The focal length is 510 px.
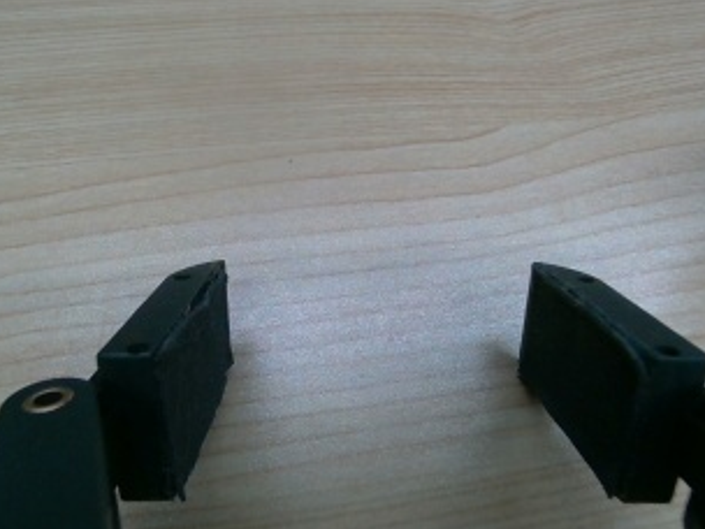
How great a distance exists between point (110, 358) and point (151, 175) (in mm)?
81

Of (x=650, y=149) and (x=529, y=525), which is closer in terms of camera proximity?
(x=529, y=525)

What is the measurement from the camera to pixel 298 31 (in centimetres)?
16.4

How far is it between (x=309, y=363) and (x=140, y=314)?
4.4 centimetres

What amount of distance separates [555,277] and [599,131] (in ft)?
0.275

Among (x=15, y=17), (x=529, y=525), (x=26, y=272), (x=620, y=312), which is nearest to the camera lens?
(x=620, y=312)

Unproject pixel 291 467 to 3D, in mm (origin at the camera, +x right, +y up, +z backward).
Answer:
(-12, -40, -98)

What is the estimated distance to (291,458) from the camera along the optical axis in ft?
0.325

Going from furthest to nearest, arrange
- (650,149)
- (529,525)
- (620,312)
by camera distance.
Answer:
(650,149) → (529,525) → (620,312)

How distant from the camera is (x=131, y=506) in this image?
0.089 metres

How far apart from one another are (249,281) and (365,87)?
72 mm

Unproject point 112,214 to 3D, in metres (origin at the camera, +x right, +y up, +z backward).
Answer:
(-0.061, 0.013, -0.126)

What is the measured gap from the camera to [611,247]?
12.7cm

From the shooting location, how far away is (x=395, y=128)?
14.4 cm

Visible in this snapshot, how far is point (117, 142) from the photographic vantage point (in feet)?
0.453

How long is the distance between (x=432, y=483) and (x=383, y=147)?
0.284ft

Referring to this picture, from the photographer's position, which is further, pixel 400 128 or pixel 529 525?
pixel 400 128

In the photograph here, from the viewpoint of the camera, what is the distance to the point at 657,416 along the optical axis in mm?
62

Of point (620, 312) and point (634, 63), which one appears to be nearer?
point (620, 312)

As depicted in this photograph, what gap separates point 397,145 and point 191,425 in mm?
95

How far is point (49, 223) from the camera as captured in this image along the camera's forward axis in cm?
12.4

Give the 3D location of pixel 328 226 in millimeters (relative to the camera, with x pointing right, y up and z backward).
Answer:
(-6, 10, -127)

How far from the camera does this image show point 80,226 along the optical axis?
0.406 feet
